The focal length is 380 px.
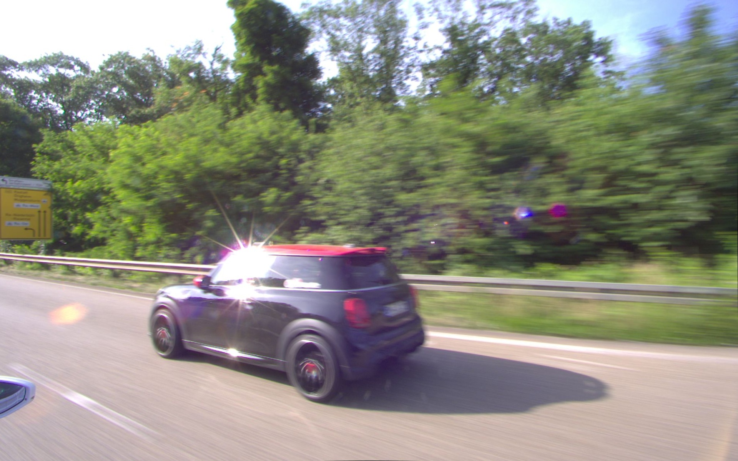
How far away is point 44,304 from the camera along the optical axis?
8365mm

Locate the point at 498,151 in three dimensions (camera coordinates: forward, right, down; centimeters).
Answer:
(1264, 433, -278)

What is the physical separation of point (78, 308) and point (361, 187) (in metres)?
8.71

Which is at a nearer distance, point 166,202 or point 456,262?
point 456,262

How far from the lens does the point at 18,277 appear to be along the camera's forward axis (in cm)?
1434

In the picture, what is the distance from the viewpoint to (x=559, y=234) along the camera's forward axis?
37.0 feet

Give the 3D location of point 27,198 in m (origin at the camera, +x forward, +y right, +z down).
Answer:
(23.01, -20.83, -2.31)

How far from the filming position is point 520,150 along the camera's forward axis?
40.2 ft

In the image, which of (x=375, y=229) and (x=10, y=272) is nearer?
(x=375, y=229)

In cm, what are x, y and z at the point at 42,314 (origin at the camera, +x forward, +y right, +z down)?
(747, -648, 147)

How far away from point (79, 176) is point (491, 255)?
27162 millimetres

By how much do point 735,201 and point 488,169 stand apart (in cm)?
660

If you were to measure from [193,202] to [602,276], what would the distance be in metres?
14.6

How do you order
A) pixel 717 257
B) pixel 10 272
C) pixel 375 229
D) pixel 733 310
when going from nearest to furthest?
pixel 733 310 < pixel 717 257 < pixel 375 229 < pixel 10 272

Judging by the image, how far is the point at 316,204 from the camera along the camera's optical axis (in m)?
15.9

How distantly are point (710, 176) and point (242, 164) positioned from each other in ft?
51.4

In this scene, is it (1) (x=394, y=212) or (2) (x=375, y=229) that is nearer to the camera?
(1) (x=394, y=212)

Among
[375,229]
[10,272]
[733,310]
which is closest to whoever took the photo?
[733,310]

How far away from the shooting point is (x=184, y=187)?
15847 millimetres

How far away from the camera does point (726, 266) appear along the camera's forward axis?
9809 millimetres

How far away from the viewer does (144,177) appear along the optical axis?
15380 mm

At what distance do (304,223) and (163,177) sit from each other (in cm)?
612

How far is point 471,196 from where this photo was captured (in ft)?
33.6
